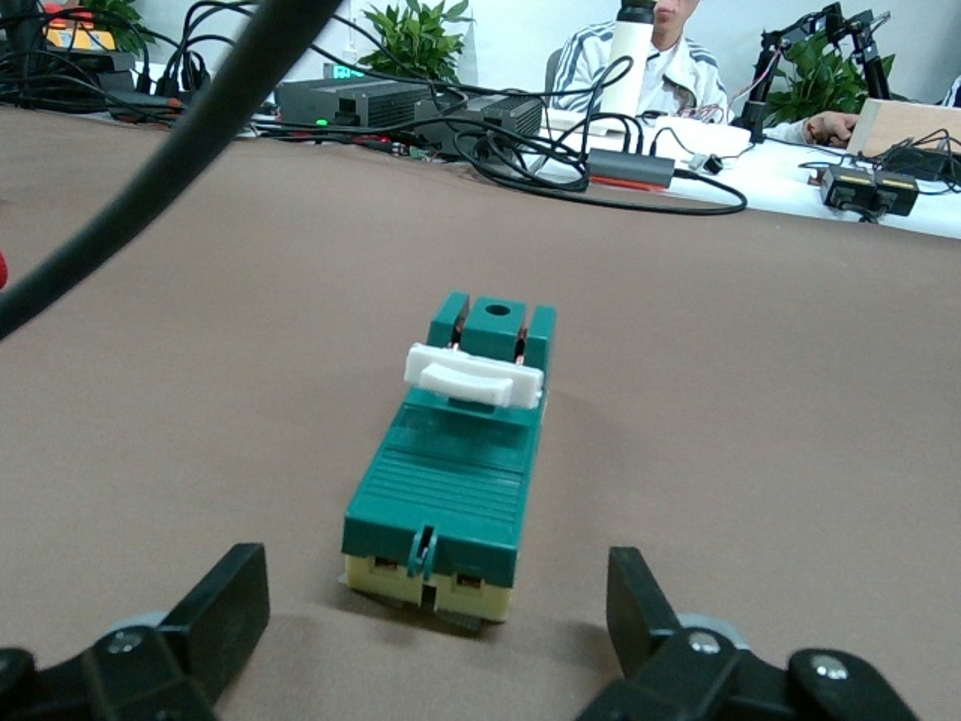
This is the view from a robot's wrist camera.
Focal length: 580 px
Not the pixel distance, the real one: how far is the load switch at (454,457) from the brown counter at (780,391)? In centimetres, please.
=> The distance is about 18.1cm.
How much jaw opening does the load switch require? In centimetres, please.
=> Just about 4.3cm.
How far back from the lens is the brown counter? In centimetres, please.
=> About 26.9cm.
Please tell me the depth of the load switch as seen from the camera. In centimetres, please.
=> It's about 16.3cm away.
